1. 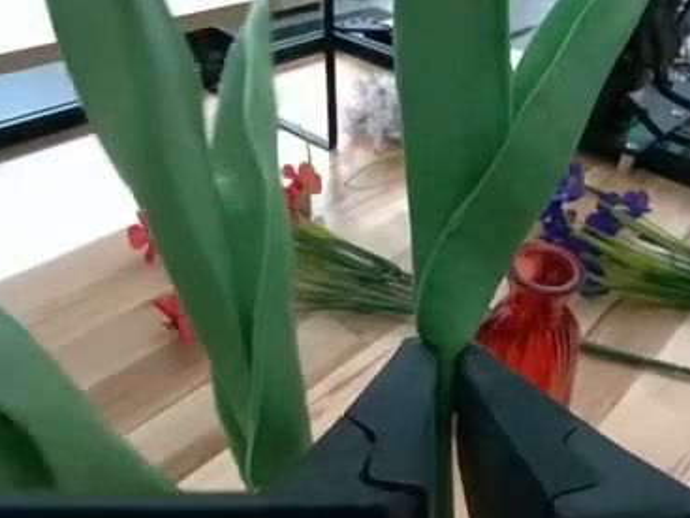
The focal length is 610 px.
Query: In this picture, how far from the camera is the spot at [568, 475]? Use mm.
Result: 60
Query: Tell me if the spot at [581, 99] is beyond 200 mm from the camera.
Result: No
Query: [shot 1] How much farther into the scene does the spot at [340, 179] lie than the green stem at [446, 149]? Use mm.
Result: 422
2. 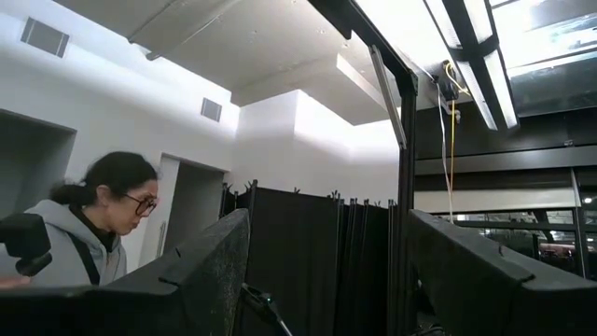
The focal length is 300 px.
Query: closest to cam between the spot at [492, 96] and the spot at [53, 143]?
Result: spot at [492, 96]
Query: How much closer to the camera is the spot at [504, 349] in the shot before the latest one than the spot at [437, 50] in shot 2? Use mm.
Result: 2777
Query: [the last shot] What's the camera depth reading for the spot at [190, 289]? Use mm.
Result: 62
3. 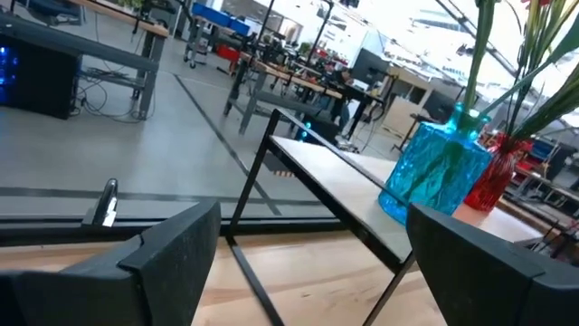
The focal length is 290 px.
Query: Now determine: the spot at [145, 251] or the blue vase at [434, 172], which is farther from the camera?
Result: blue vase at [434, 172]
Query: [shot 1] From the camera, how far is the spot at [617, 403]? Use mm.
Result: 336
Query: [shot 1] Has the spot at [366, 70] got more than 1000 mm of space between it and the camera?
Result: No
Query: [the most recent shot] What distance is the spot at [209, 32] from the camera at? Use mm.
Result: 5234
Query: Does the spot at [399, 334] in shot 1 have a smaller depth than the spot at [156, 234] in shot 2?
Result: Yes
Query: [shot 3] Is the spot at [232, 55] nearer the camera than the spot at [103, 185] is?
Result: No
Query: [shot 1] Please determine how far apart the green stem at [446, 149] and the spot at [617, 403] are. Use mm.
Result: 283
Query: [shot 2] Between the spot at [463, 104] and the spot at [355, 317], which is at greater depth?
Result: spot at [463, 104]
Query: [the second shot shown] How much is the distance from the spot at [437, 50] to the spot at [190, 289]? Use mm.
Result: 3510
